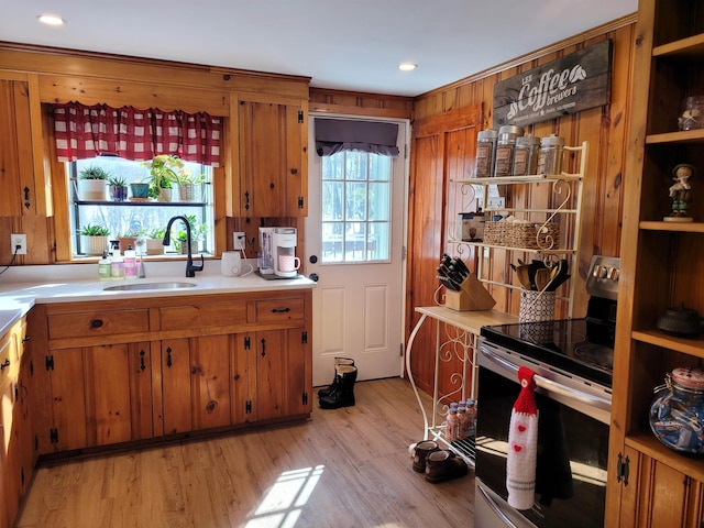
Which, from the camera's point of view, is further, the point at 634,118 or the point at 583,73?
the point at 583,73

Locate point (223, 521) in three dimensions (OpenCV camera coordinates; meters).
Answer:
(-0.56, 1.13, 2.26)

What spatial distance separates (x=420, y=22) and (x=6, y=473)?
2.54 m

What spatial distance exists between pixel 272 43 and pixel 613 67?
64.1 inches

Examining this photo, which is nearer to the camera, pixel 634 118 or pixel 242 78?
pixel 634 118

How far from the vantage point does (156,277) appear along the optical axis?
3264mm

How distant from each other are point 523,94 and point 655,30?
1.43 metres

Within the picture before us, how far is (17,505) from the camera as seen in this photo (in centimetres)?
217

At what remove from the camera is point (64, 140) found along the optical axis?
2982 millimetres

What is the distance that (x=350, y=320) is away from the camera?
3.99 metres

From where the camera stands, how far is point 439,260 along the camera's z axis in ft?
11.9

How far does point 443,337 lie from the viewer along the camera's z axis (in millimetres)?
3543

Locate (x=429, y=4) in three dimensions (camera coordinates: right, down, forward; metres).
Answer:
(0.32, -1.06, 2.11)

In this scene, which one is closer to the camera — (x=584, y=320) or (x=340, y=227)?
(x=584, y=320)

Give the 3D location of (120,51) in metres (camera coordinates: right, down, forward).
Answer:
(-1.28, -1.18, 2.84)

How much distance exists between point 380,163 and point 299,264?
1009 mm

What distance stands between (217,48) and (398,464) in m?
2.45

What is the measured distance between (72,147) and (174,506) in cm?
207

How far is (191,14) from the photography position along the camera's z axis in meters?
2.26

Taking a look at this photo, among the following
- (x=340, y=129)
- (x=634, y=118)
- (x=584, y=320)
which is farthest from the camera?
(x=340, y=129)

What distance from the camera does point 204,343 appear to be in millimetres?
2932

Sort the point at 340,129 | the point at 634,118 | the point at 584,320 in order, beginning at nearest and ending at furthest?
the point at 634,118, the point at 584,320, the point at 340,129

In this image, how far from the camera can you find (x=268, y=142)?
10.8 ft
